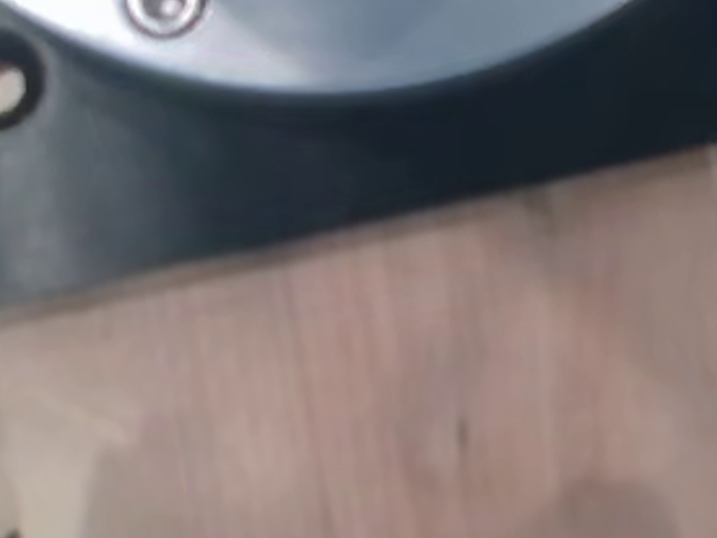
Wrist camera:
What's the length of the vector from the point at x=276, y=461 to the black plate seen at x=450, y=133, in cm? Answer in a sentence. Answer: The distance from the point at x=276, y=461 to the black plate seen at x=450, y=133 is 4.5 cm.
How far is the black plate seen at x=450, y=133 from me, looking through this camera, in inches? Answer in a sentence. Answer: The z-distance from the camera to the black plate seen at x=450, y=133 is 6.4 in.
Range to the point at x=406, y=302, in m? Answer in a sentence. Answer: Measured from the camera, the point at x=406, y=302 is 0.184 m away.
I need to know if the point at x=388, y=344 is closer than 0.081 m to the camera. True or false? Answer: false
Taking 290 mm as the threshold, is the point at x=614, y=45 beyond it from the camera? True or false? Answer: false
